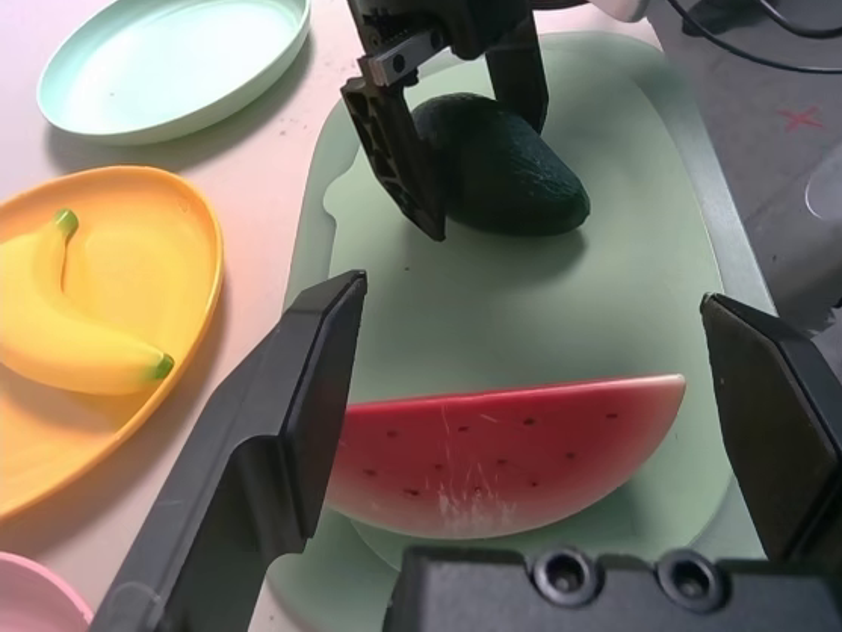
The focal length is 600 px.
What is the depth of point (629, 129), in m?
0.281
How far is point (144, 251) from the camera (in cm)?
30.3
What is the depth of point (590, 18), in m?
0.344
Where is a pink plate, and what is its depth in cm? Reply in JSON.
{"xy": [505, 461], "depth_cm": 16.6}
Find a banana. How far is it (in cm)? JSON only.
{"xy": [55, 345], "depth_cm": 26.2}
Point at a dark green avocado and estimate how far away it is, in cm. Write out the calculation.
Location: (508, 185)
Endpoints: (478, 95), (528, 235)
Apparent span = sqrt((528 - 478)^2 + (235 - 95)^2) = 149 px
Real span: about 6.4 cm
Depth = focal length * real span / apparent span = 600 * 6.4 / 149 = 25.8 cm
